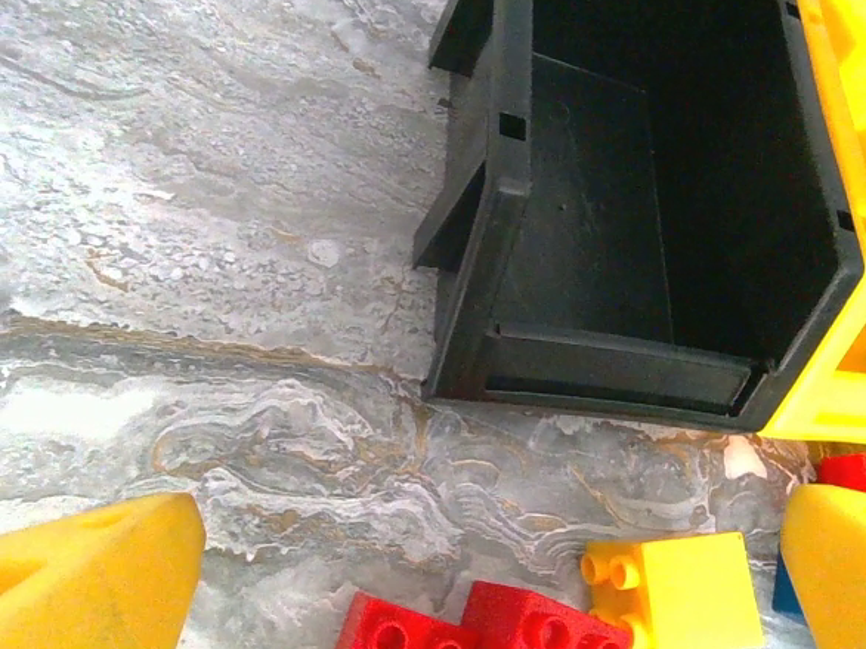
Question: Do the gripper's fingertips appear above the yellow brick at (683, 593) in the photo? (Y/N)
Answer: Y

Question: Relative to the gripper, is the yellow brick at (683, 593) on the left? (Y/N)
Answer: N

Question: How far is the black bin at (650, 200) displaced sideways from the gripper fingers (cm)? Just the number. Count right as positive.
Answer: 7.2

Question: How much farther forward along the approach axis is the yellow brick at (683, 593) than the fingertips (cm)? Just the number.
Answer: 4.6

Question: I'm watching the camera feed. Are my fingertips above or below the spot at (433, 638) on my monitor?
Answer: above

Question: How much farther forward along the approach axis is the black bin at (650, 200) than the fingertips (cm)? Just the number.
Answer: 18.4

